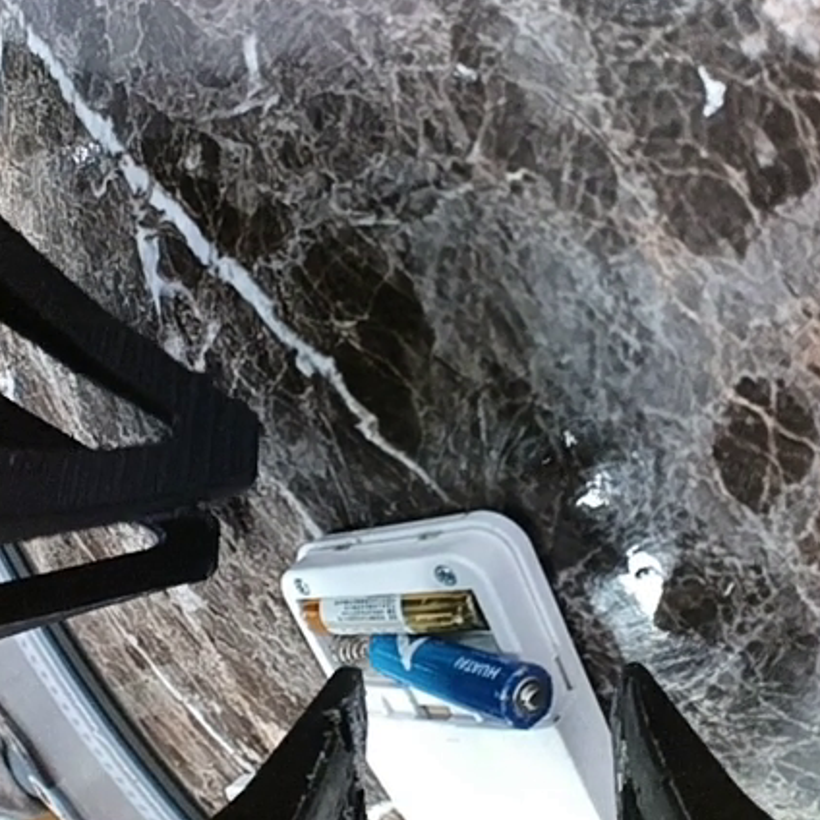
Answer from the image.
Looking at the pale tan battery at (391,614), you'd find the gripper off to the right in this shot.
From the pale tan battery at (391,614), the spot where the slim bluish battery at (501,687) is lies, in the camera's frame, 0.019 metres right, 0.007 metres down and 0.015 metres back.
